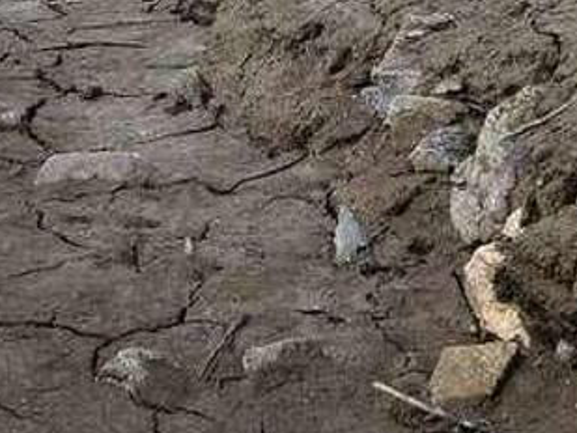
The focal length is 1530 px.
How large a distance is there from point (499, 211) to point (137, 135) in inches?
81.1

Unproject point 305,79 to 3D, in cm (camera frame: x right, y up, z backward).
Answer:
(7, 60, -682)

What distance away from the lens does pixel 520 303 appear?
470cm

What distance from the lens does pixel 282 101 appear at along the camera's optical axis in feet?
22.0

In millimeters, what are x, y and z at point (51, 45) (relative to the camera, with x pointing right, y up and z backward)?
(-1284, 928, -8228)

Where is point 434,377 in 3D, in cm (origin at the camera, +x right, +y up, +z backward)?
(40, -46, -450)

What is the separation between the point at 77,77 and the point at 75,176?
1648 millimetres

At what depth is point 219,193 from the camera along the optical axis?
19.6ft

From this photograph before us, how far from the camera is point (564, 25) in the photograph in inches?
232

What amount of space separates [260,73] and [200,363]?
266 cm

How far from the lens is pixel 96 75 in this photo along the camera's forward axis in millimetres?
7668

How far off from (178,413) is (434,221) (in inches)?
56.2

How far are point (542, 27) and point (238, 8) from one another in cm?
239

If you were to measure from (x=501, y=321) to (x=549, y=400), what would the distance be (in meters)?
0.40

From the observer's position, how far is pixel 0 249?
545cm

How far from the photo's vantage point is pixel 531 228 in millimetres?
4820

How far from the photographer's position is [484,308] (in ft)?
15.8

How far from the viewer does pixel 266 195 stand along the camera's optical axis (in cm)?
595
